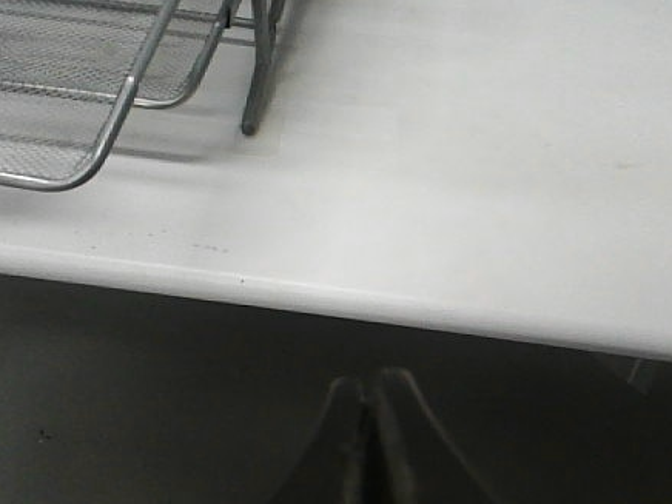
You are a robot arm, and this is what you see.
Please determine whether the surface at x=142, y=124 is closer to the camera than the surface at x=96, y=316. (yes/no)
yes
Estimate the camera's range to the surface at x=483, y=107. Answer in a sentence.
The camera is separated from the surface at x=483, y=107 by 51.2 cm.
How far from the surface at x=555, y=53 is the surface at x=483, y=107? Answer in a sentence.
distance from the surface at x=483, y=107 to the surface at x=555, y=53 is roughly 8.0 cm
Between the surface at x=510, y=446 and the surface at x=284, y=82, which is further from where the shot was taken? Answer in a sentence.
Comparing the surface at x=510, y=446 and the surface at x=284, y=82, the more distant object is the surface at x=510, y=446.
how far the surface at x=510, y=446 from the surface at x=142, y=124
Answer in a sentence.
In the real scene, the surface at x=510, y=446 and the surface at x=142, y=124 are separated by 71.3 cm, point to point.
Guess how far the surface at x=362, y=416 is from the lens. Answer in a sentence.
From the lens, the surface at x=362, y=416 is about 9.8 cm away.
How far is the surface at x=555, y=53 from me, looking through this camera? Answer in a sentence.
Along the camera's viewing axis, the surface at x=555, y=53 is 54.2 cm out.
